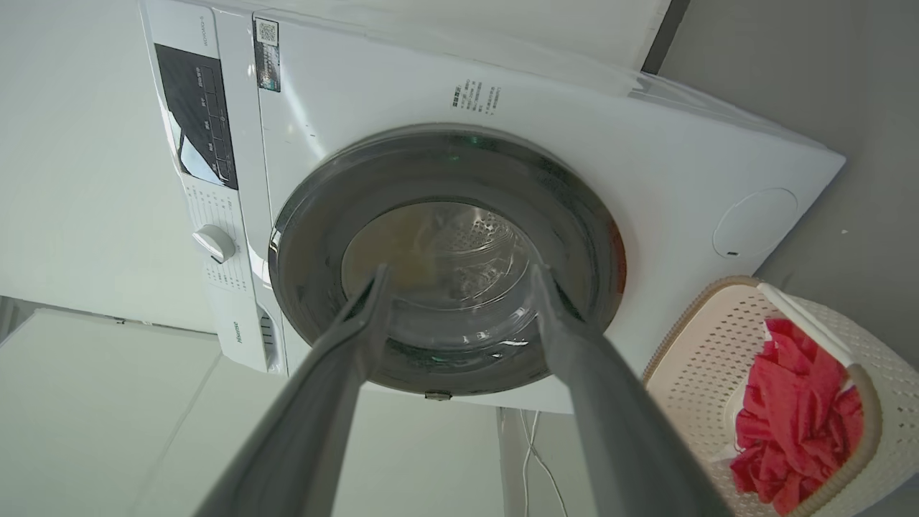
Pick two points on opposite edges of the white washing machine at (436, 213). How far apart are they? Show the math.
True size ≈ 83.8 cm
Opposite edges: (182, 181), (767, 255)
Size in pixels = √((767 - 182)² + (255 - 181)²) = 590 px
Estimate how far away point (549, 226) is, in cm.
44.2
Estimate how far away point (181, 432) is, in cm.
113.2
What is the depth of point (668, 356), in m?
0.534
